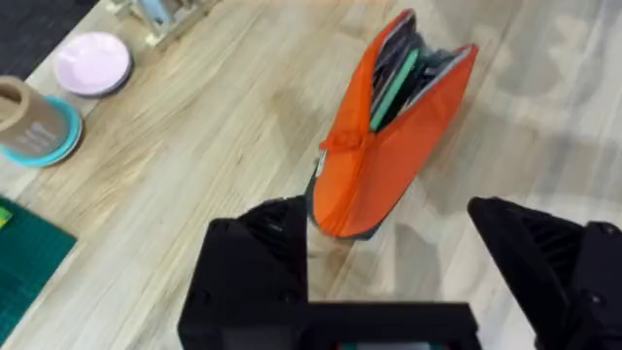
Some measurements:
### open gripper how much for the pink round lid (cm)? Digits only.
8.3

